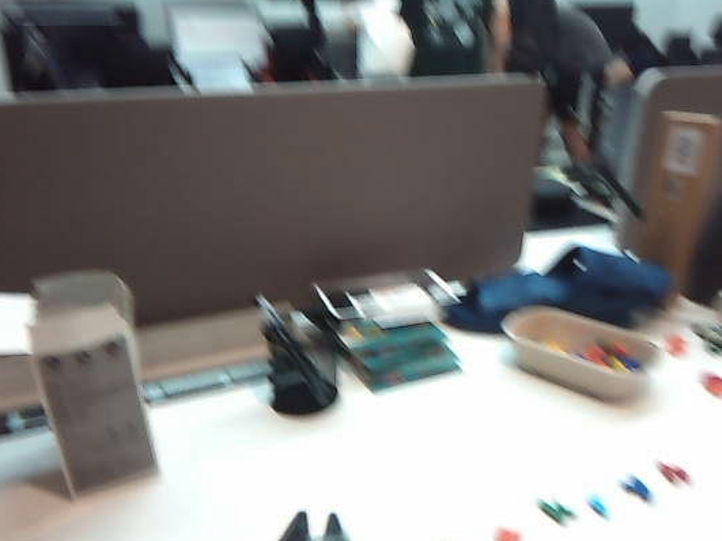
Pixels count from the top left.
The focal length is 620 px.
[INFO] camera-to-spot at (113, 352) distance: 54 cm
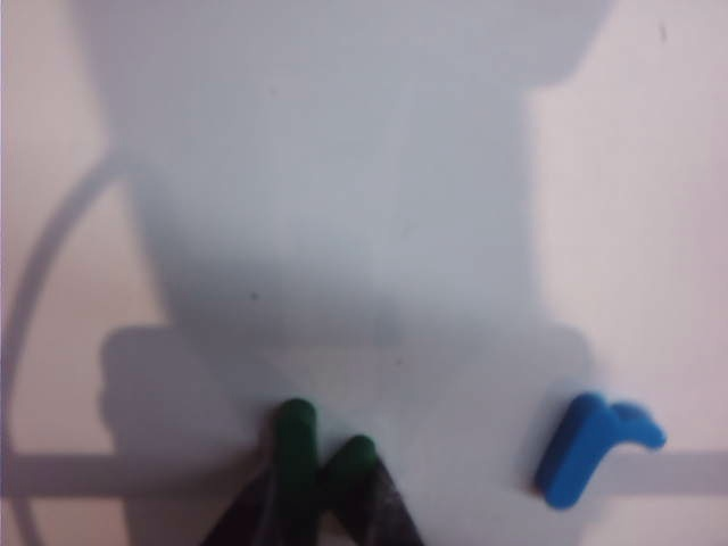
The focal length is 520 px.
[INFO] camera-to-spot at (379, 44) distance: 7 cm
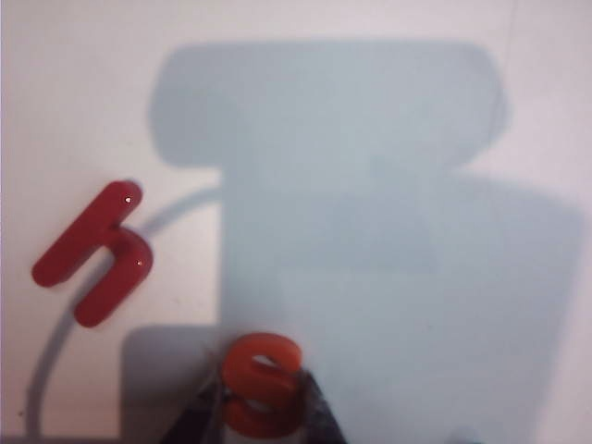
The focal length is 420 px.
[INFO] camera-to-spot at (513, 104) distance: 9 cm
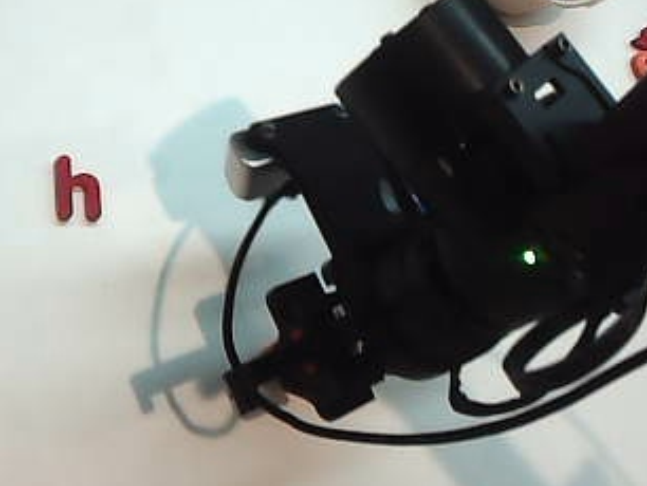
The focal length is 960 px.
[INFO] camera-to-spot at (225, 271) distance: 49 cm
